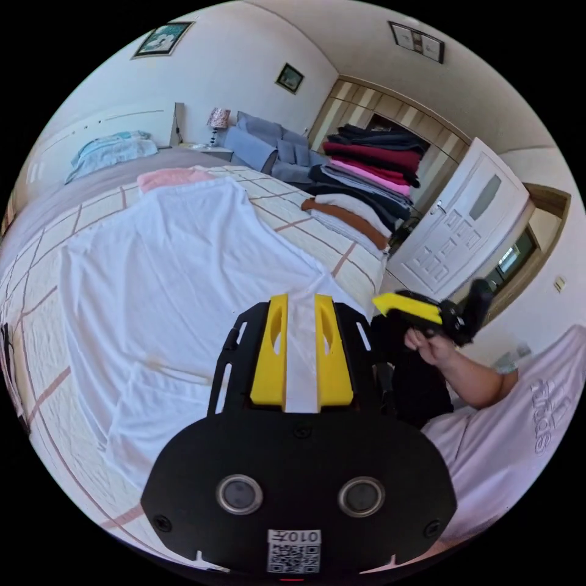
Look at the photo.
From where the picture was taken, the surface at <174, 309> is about 25 centimeters away.
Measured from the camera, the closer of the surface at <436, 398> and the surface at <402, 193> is the surface at <436, 398>.
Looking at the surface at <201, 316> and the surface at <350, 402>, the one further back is the surface at <201, 316>.
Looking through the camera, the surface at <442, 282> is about 191 centimeters away.
